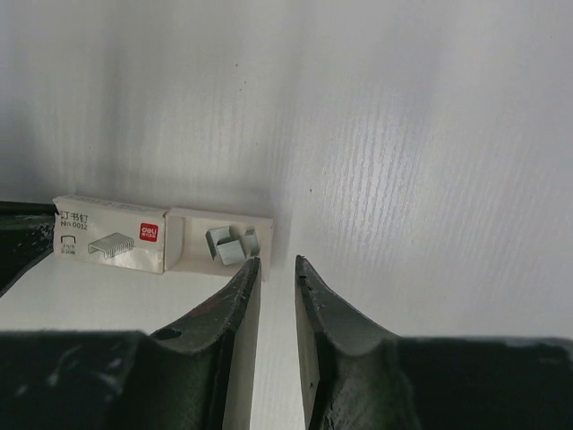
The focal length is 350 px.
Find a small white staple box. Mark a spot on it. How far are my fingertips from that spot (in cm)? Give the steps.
Where the fingertips would meet: at (277, 265), depth ~ 14.9 cm
Small white staple box: at (102, 232), depth ~ 16.8 cm
Forward = object depth - fingertip depth = 16.8 - 14.9 = 1.9 cm
Right of the fingertips ~ -8.5 cm
Down from the fingertips ~ -1.3 cm
Total distance = sqrt(forward**2 + right**2 + down**2) = sqrt(1.9**2 + (-8.5)**2 + (-1.3)**2) = 8.8 cm
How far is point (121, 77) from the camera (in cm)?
16.4
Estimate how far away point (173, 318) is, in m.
0.20
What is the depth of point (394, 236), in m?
0.18
